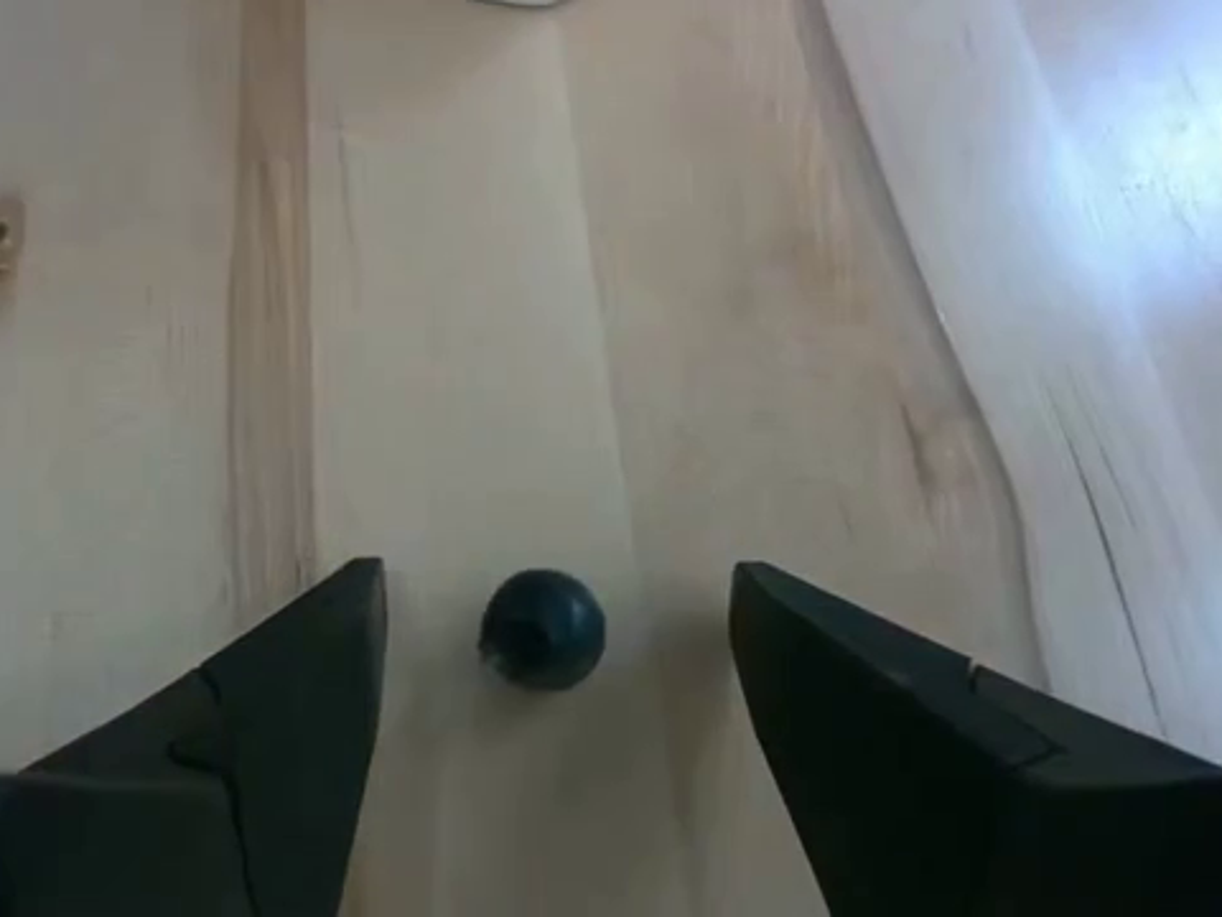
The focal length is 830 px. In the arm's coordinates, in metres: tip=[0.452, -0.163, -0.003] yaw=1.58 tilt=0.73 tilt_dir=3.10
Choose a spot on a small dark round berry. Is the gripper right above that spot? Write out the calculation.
Small dark round berry: at (540, 627)
Where the gripper would land: (581, 598)
Error right in the picture ≈ -0.006 m
Error up in the picture ≈ -0.005 m
Picture right, in the arm's axes = (cos(yaw), sin(yaw)) = (cos(1.58), sin(1.58)) = (-0.009, 1.000)
Picture up, in the arm's axes = (-sin(yaw), cos(yaw)) = (-1.000, -0.009)
Move = error right · picture right + error up · picture up = -0.006 · (-0.009, 1.000) + (-0.005) · (-1.000, -0.009) = (0.005, -0.006) m
Target = tip + move = (0.452, -0.163) + (0.005, -0.006) = (0.457, -0.169) m
Length of the move = √(0.005² + (-0.006)²) = 0.008 m
Lined up (within 0.02 m)? 0.008 < 0.02, so yes
